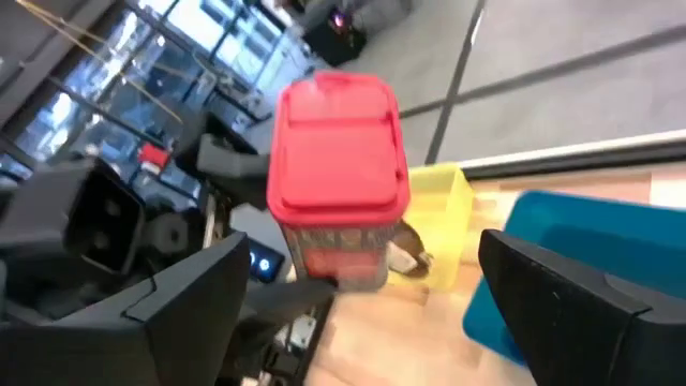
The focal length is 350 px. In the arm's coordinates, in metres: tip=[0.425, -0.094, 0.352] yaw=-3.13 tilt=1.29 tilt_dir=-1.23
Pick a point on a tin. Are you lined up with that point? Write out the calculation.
Tin: at (338, 183)
Where the gripper would land if it went straight down: below the picture
Gap right in the picture ~ 0.000 m
Gap up in the picture ~ 0.019 m
Picture right, in the arm's axes = (cos(yaw), sin(yaw)) = (cos(-3.13), sin(-3.13)) = (-1.000, -0.012)
Picture up, in the arm's axes = (-sin(yaw), cos(yaw)) = (0.012, -1.000)
Move = gap right * picture right + gap up * picture up = 0.000 * (-1.000, -0.012) + 0.019 * (0.012, -1.000) = (0.000, -0.019) m
New position = tip + move = (0.425, -0.094) + (0.000, -0.019) = (0.425, -0.113) m
Length of the move = sqrt(0.000**2 + (-0.019)**2) = 0.019 m
Lined up (within 0.02 m)? 0.019 < 0.02, so yes
